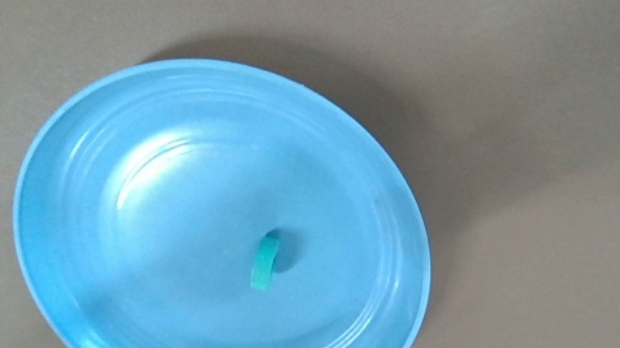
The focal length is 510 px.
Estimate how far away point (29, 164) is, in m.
0.22
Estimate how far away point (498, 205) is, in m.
0.23
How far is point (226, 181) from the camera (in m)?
0.24
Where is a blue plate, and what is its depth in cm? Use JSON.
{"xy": [211, 216], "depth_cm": 24.6}
